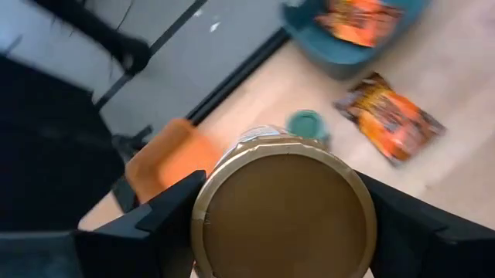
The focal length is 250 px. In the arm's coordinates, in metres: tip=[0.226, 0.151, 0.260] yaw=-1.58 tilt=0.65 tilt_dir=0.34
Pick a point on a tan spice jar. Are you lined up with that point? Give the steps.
Tan spice jar: at (284, 205)
Going straight down, the gripper lands at: (272, 185)
Offset right in the picture ≈ 0.009 m
Offset up in the picture ≈ -0.009 m
Picture right, in the arm's axes = (cos(yaw), sin(yaw)) = (cos(-1.58), sin(-1.58)) = (-0.009, -1.000)
Picture up, in the arm's axes = (-sin(yaw), cos(yaw)) = (1.000, -0.009)
Move = offset right · picture right + offset up · picture up = 0.009 · (-0.009, -1.000) + (-0.009) · (1.000, -0.009) = (-0.009, -0.009) m
Target = tip + move = (0.226, 0.151) + (-0.009, -0.009) = (0.217, 0.142) m
Distance to move = √((-0.009)² + (-0.009)²) = 0.013 m
Lined up (within 0.02 m)? 0.013 < 0.02, so yes
